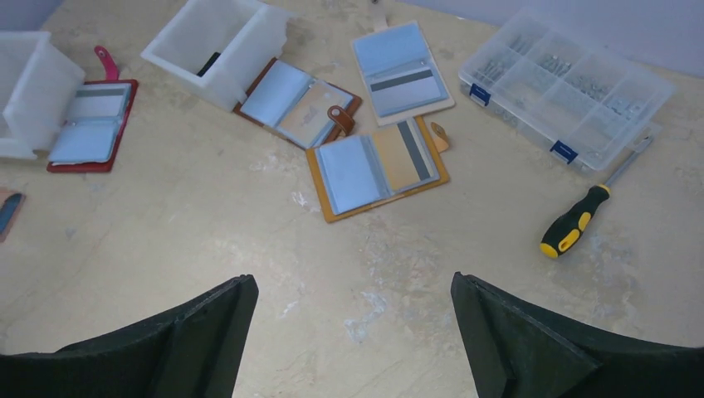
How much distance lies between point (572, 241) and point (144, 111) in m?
0.61

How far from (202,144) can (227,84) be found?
96 mm

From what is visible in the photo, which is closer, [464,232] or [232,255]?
[464,232]

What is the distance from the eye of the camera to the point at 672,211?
0.40 meters

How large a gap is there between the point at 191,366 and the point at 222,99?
0.47 meters

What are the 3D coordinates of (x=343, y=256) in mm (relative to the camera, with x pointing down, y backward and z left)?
(64, -430, 18)

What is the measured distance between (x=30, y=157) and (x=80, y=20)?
295 mm

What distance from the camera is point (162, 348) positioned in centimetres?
7.8

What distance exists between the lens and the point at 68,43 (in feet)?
2.06

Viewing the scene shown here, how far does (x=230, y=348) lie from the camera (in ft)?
0.39

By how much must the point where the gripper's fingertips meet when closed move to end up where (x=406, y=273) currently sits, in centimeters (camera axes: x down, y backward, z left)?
(4.5, -26.7, -5.7)

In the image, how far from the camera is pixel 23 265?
0.49 meters

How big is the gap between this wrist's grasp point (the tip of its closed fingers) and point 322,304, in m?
0.28

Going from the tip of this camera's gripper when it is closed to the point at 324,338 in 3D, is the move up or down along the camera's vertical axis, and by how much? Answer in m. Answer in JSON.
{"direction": "down", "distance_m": 0.116}

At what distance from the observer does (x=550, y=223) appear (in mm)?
410

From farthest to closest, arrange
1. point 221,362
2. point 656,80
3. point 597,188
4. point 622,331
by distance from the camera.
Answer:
point 656,80 > point 597,188 > point 622,331 > point 221,362

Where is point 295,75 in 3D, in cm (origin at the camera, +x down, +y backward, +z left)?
(-18.4, -51.9, 9.0)

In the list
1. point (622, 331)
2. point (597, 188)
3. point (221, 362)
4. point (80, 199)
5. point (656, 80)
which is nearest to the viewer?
point (221, 362)

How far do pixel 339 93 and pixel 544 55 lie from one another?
0.27 metres

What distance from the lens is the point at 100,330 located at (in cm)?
44.0

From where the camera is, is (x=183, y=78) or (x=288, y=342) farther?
(x=183, y=78)

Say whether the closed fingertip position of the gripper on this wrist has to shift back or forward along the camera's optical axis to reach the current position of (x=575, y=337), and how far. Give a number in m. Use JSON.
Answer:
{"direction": "back", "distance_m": 0.070}

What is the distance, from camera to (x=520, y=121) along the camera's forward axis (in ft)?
1.44

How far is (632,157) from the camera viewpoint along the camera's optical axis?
42.1 centimetres

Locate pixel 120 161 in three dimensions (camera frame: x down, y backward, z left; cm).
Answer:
(-6.1, -52.3, 34.8)

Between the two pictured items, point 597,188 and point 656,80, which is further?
point 656,80

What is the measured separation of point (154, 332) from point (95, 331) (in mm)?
472
